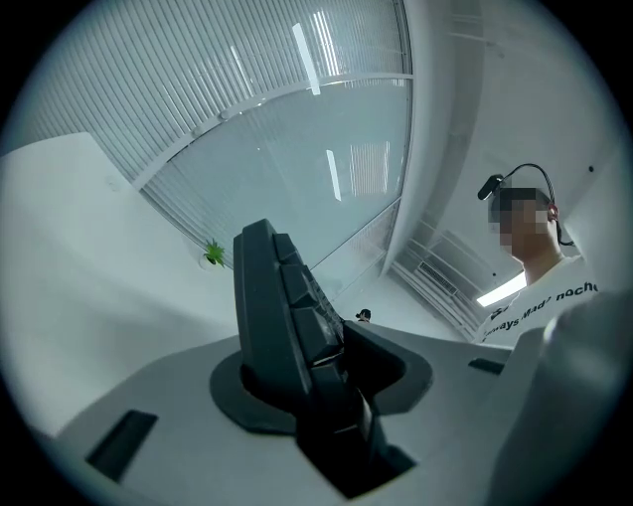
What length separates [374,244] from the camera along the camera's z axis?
1714 millimetres

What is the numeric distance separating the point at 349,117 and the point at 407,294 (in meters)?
3.286

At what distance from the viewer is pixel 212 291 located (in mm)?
457

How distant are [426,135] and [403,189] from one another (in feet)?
1.818

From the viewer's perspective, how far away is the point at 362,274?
223.2 cm

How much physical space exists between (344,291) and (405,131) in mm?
2055

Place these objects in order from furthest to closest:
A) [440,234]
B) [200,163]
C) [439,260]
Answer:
[439,260] → [440,234] → [200,163]

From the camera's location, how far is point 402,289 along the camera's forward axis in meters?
2.931

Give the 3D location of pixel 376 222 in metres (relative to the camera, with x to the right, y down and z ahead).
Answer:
(0.581, -0.300, 1.386)

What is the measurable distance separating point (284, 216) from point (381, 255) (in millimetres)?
1894

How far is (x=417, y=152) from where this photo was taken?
1.028 metres

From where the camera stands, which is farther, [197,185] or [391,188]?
[391,188]

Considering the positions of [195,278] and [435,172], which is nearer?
[195,278]

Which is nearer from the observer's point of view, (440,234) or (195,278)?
(195,278)

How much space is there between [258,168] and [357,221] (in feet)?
2.849

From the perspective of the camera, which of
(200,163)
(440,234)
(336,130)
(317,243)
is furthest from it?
(440,234)

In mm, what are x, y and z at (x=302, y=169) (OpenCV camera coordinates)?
(-64, -385, 636)

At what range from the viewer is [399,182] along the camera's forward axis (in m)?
1.201

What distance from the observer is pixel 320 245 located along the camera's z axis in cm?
109.0

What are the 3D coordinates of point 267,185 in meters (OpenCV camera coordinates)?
(-0.209, -0.290, 0.593)

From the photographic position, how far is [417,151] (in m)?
1.014

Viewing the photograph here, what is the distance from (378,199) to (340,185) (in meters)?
0.505

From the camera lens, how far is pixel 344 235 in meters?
1.203
